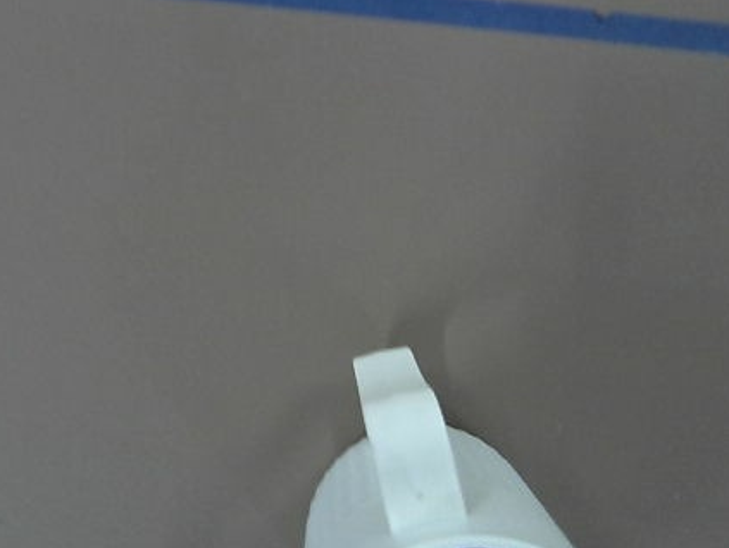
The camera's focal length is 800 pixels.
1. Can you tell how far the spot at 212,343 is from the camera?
Maybe 27.0cm.
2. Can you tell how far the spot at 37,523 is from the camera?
Maybe 27.3cm.
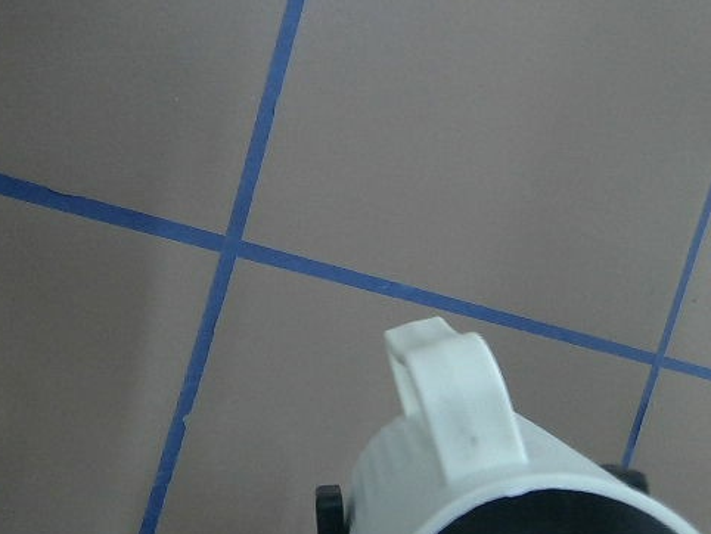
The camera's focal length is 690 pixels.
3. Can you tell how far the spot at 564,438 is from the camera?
Maybe 54.4cm.
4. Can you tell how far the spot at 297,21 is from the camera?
Maybe 38.3cm.
